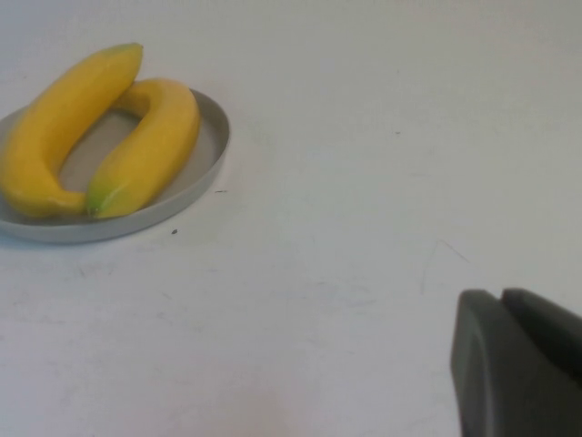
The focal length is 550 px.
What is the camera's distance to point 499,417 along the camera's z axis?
0.229ft

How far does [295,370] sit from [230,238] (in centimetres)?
10.4

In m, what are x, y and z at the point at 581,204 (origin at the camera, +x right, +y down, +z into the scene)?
(0.178, -0.016, 0.339)

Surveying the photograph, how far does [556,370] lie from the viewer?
8.4 centimetres

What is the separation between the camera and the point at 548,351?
0.294ft

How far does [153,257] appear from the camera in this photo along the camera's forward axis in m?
0.332

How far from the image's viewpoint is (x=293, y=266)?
1.042 ft

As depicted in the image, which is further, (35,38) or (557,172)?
(35,38)

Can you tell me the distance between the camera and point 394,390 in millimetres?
255

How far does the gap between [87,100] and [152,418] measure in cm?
24.5

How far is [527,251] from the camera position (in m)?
0.313

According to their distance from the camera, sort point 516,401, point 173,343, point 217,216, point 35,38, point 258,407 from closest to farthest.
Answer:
1. point 516,401
2. point 258,407
3. point 173,343
4. point 217,216
5. point 35,38

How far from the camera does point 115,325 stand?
29.5 cm

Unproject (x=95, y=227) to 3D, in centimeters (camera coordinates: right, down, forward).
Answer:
(-11.6, -0.2, 33.4)

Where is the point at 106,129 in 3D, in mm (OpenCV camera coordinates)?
(-143, -79, 435)

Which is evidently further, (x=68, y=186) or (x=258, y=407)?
(x=68, y=186)

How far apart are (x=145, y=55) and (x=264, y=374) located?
1.277 feet

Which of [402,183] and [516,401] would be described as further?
[402,183]

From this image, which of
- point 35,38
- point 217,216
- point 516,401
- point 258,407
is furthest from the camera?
point 35,38

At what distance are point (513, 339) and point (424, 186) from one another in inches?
10.99

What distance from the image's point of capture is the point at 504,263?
30.8 cm

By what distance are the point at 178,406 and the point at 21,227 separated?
16.2 cm

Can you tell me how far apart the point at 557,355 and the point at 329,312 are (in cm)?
20.4
